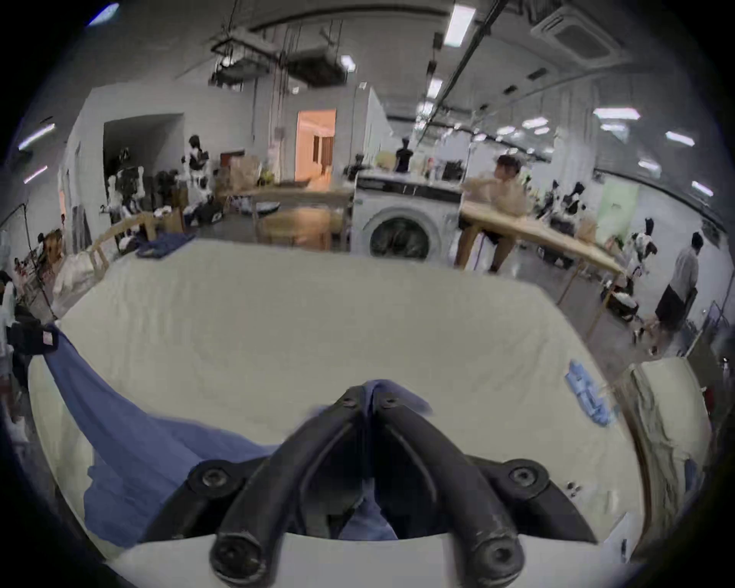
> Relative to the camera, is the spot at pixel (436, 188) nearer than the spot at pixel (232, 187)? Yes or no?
Yes.
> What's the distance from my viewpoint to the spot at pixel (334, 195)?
48.9 inches.
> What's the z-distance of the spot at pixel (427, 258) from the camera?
48.8 inches.
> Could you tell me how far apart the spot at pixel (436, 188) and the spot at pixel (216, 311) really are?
42.8 inches.
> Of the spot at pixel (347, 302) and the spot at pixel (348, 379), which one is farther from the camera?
The spot at pixel (347, 302).
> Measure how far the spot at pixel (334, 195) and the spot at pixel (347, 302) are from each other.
36.7 inches.
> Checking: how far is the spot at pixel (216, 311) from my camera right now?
18.7 inches.
